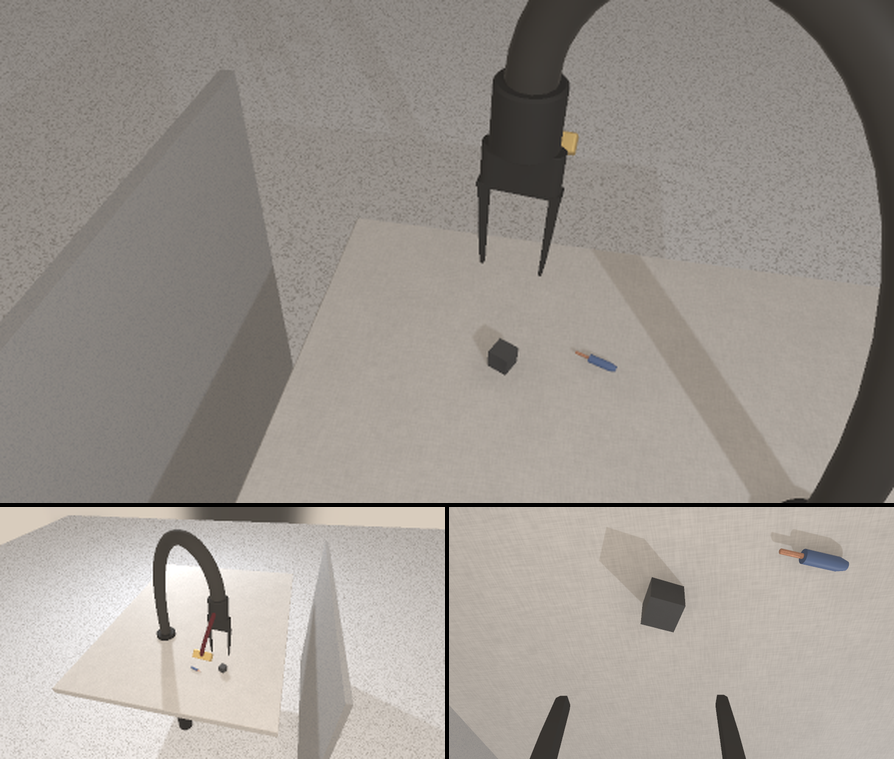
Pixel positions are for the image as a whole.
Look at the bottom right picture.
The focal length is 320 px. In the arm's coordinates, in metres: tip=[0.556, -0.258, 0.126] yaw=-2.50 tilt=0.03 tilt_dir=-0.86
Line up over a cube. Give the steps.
Cube: pixel (663, 605)
Where the gripper would land: (652, 556)
Offset right in the image ≈ 0.008 m
Offset up in the image ≈ -0.025 m
Image right, in the arm's axes = (cos(yaw), sin(yaw)) = (cos(-2.50), sin(-2.50)) = (-0.801, -0.598)
Image up, in the arm's axes = (-sin(yaw), cos(yaw)) = (0.598, -0.801)
Move = offset right · image right + offset up · image up = 0.008 · (-0.801, -0.598) + (-0.025) · (0.598, -0.801) = (-0.021, 0.015) m
New position = tip + move = (0.556, -0.258) + (-0.021, 0.015) = (0.535, -0.243) m
Distance to move = √((-0.021)² + 0.015²) = 0.026 m
Lined up already (within 0.02 m)? 0.026 ≥ 0.02, so no
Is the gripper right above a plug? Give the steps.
Plug: pixel (818, 559)
Where the gripper would land: (652, 556)
Offset right in the image ≈ 0.116 m
Offset up in the image ≈ 0.003 m
Image right, in the arm's axes = (cos(yaw), sin(yaw)) = (cos(-2.50), sin(-2.50)) = (-0.801, -0.598)
Image up, in the arm's axes = (-sin(yaw), cos(yaw)) = (0.598, -0.801)
Move = offset right · image right + offset up · image up = 0.116 · (-0.801, -0.598) + 0.003 · (0.598, -0.801) = (-0.091, -0.072) m
New position = tip + move = (0.556, -0.258) + (-0.091, -0.072) = (0.465, -0.330) m
Distance to move = √((-0.091)² + (-0.072)²) = 0.116 m
Lined up (within 0.02 m)? 0.116 ≥ 0.02, so no
